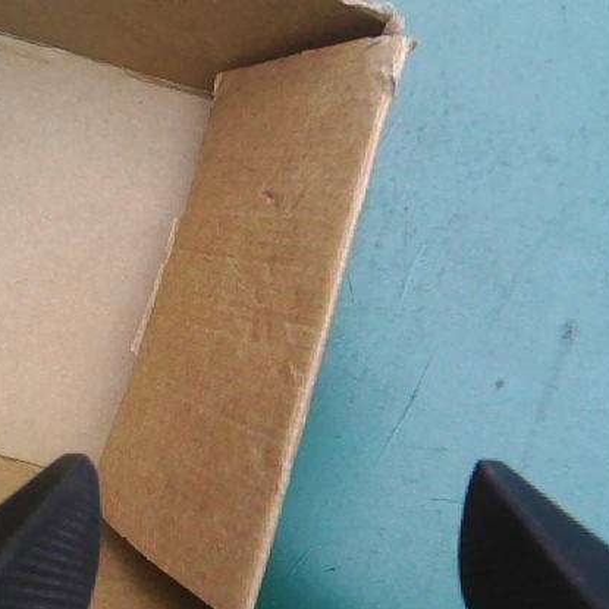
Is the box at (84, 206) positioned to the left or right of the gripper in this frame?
Left
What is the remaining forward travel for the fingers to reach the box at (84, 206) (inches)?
Approx. 8.3 in
